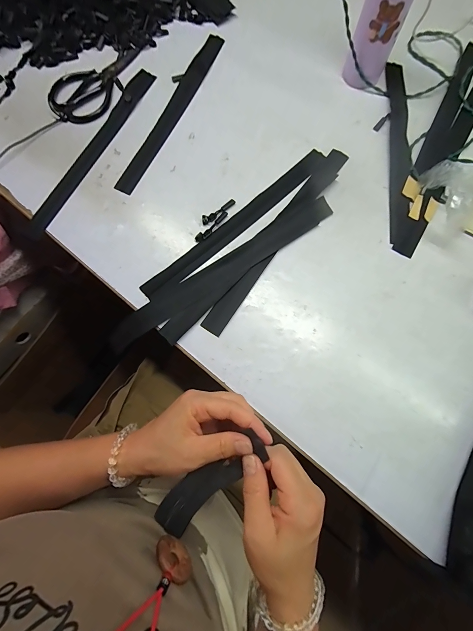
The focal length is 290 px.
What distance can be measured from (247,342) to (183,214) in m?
0.218

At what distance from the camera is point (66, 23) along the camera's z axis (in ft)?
1.681

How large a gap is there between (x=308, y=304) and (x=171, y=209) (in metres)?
0.251

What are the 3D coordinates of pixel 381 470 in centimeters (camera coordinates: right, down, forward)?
(17.6, 18.9, 34.8)

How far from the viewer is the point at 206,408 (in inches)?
10.44

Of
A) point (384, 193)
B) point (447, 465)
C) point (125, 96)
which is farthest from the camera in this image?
point (125, 96)

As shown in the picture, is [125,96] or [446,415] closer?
[446,415]

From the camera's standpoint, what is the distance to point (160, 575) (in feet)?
0.734

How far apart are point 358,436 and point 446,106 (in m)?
0.542

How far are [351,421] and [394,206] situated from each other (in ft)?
1.055

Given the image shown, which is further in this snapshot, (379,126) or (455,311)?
(379,126)

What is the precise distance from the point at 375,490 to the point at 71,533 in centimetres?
31.8

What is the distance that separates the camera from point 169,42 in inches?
20.60

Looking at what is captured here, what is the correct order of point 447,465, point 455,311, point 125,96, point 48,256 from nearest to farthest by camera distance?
1. point 447,465
2. point 455,311
3. point 125,96
4. point 48,256

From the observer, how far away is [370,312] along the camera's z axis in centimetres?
39.5

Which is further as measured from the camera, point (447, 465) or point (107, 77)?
point (107, 77)

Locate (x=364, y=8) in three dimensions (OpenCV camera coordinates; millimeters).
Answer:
(186, -444, 415)

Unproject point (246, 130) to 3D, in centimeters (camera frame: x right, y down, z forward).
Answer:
(1.6, -30.8, 47.7)

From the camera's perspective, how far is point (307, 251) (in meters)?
0.421

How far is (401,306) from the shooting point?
396mm

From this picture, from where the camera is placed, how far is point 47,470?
279mm

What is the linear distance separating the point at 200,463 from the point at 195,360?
147 mm

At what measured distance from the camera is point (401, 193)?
43.7cm
